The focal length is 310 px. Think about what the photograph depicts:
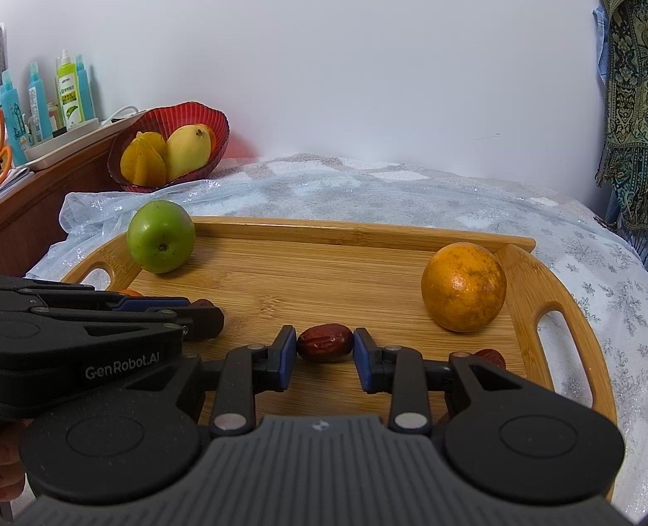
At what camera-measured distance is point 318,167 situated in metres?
0.484

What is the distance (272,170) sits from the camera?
0.468 m

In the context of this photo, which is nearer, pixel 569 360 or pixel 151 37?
pixel 569 360

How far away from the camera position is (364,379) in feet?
0.338

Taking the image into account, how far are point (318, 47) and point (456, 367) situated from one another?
21.30 inches

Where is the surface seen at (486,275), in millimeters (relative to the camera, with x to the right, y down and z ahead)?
(89, 7, 152)

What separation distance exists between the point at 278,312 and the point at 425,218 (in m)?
0.194

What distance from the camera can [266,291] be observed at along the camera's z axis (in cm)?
21.6

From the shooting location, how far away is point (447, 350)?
0.552 ft

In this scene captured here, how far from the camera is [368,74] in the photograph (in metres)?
0.455

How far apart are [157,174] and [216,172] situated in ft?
0.366

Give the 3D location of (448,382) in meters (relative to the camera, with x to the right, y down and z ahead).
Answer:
(0.039, 0.038, 0.087)

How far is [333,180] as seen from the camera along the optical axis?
413 millimetres

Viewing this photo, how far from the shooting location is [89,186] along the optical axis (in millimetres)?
404

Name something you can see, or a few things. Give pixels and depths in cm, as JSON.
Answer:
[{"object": "red bowl", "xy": [218, 121], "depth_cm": 46.6}, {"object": "orange", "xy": [464, 286], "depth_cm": 15.3}]

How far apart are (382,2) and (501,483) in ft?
1.893

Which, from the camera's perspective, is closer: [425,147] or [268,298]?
[268,298]

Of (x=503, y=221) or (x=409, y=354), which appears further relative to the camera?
(x=503, y=221)
